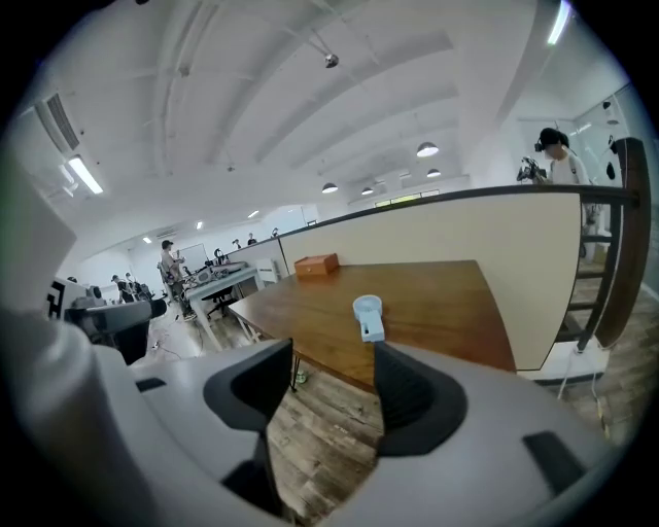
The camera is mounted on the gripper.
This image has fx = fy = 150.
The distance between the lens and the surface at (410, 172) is 4.64 m.
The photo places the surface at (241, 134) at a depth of 2.53 m.
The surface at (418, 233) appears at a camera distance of 0.63 m.
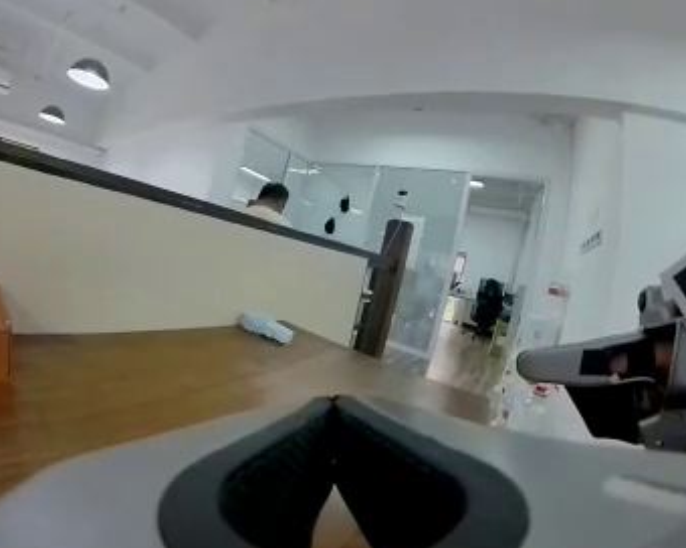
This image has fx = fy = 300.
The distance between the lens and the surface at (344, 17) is 2.23 m.
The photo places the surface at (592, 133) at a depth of 2.21 m.
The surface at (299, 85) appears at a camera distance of 2.43 m.
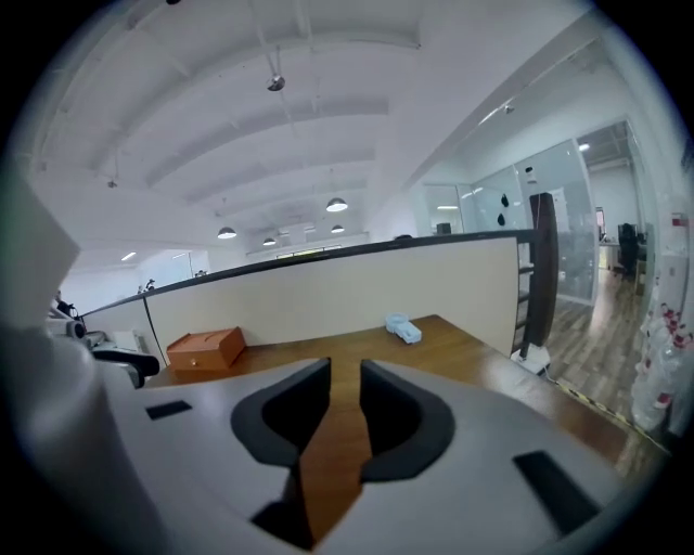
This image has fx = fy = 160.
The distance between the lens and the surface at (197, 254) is 3.88 m.
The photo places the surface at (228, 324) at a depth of 0.50 m.
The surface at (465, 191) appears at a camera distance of 3.12 m.
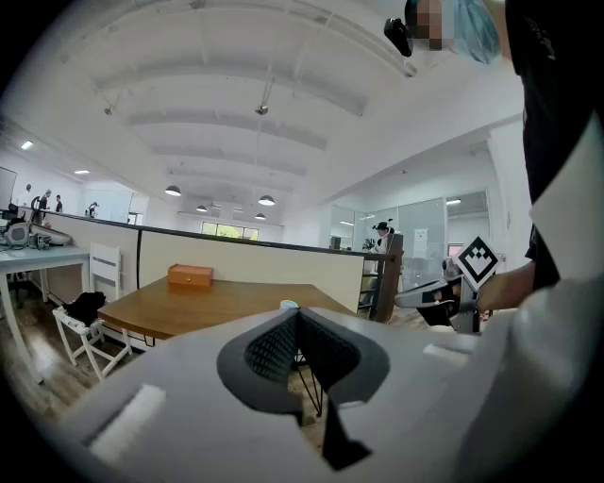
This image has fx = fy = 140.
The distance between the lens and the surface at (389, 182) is 3.37 m.
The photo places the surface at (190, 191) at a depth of 4.76 m.
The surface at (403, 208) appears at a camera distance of 3.35 m.
